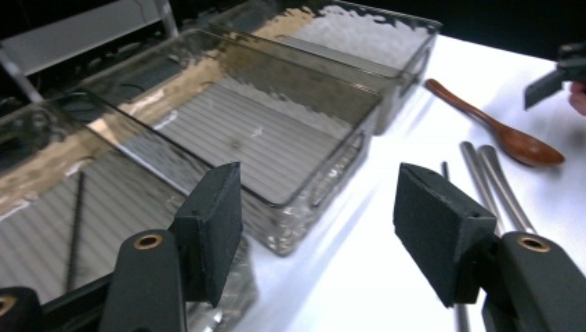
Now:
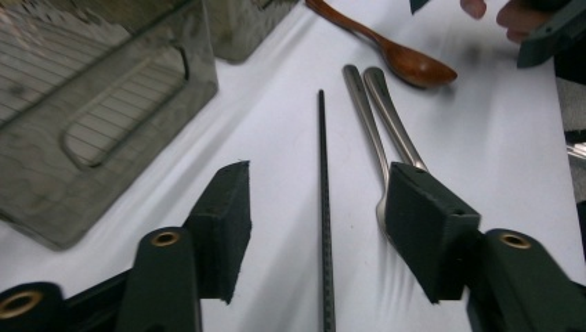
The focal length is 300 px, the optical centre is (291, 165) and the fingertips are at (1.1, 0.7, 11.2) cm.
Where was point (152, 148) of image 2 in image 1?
[333, 196]
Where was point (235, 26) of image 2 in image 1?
[383, 111]
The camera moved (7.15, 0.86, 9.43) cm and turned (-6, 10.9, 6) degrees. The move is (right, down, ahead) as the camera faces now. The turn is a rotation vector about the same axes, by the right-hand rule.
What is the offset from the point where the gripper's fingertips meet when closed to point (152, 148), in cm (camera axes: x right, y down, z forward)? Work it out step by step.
Same point in image 1: (333, 196)
Lens distortion: small
Without the rotation = (333, 196) rotated by (6, -10.9, -6) degrees = (277, 163)
Disparity in x = 277 - 152 = 125 px
Pixels from centre = 277 - 291 = -14 px
Depth = (focal length * move right - pixels from centre * move ahead) / disparity = (300 * 7.15 - (-14) * 9.43) / 125 = (2145 - (-132.02)) / 125 = 2277.02 / 125 = 18.2 cm
Right of the camera = (x - centre x) * depth / focal length = (152 - 291) * 18.2 / 300 = -8.4 cm
Down from the camera = (y - centre y) * depth / focal length = (148 - 165) * 18.2 / 300 = -1.0 cm
From the fingertips = (right, down, depth) - fingertips = (-8.4, -1.0, 18.2) - (1.1, 0.7, 11.2) = (-9.5, -1.7, 7.0) cm
Between the fingers? no
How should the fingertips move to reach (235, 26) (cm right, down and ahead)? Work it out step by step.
Same point in image 1: (383, 111)
Lens distortion: small
Without the rotation = (383, 111) rotated by (6, -10.9, -6) degrees = (317, 74)
Disparity in x = 317 - 235 = 82 px
Pixels from centre = 317 - 291 = 26 px
Depth = (focal length * move right - pixels from centre * move ahead) / disparity = (300 * 7.15 - 26 * 9.43) / 82 = (2145 - 245.18) / 82 = 1899.82 / 82 = 23.2 cm
Right of the camera = (x - centre x) * depth / focal length = (235 - 291) * 23.2 / 300 = -4.3 cm
Down from the camera = (y - centre y) * depth / focal length = (26 - 165) * 23.2 / 300 = -10.7 cm
From the fingertips = (right, down, depth) - fingertips = (-4.3, -10.7, 23.2) - (1.1, 0.7, 11.2) = (-5.4, -11.4, 12.0) cm
Between the fingers? no
